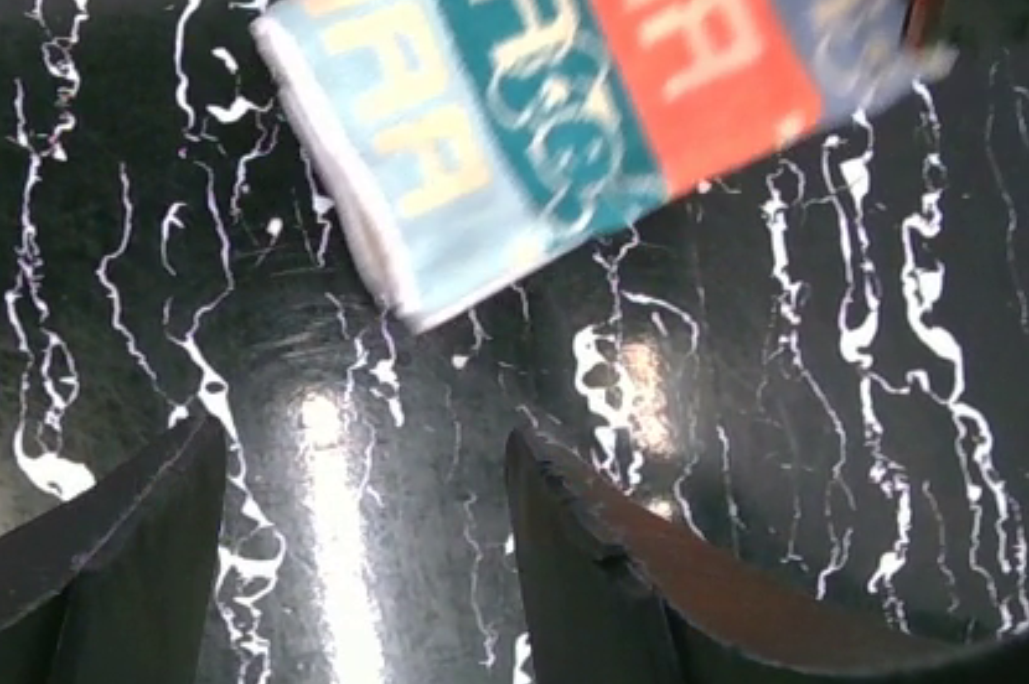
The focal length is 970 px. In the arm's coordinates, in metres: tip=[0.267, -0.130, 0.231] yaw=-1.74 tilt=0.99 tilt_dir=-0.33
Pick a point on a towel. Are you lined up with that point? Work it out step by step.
Towel: at (658, 13)
Spot straight below the gripper: (228, 433)
Gap right in the image ≈ 0.126 m
Gap up in the image ≈ 0.139 m
Image right, in the arm's axes = (cos(yaw), sin(yaw)) = (cos(-1.74), sin(-1.74)) = (-0.168, -0.986)
Image up, in the arm's axes = (-sin(yaw), cos(yaw)) = (0.986, -0.168)
Move = gap right × image right + gap up × image up = 0.126 × (-0.168, -0.986) + 0.139 × (0.986, -0.168) = (0.116, -0.148) m
Target = tip + move = (0.267, -0.130) + (0.116, -0.148) = (0.383, -0.278) m
Distance to move = √(0.116² + (-0.148)²) = 0.188 m
Lined up (within 0.02 m)? 0.188 ≥ 0.02, so no
